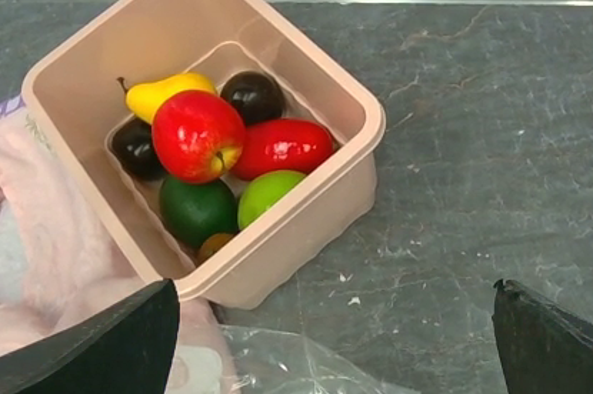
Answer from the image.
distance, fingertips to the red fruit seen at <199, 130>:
34.6 cm
